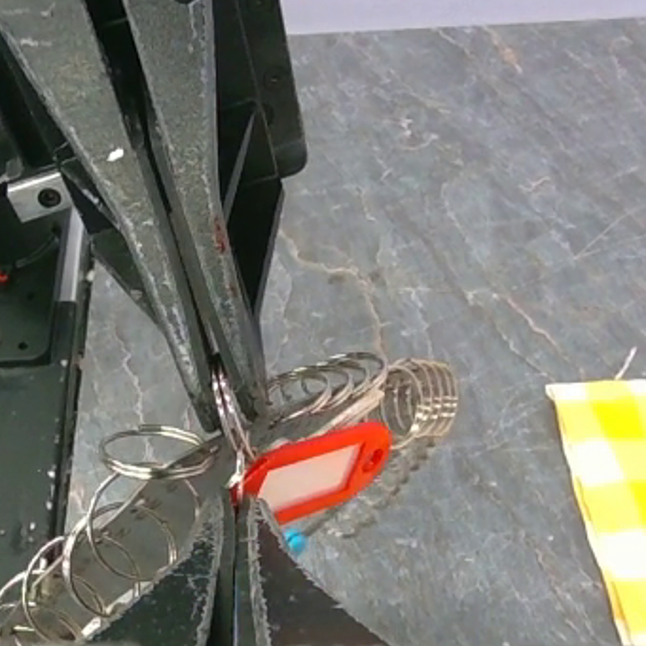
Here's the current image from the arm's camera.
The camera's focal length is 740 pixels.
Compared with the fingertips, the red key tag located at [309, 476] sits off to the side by 1.5 cm to the right.
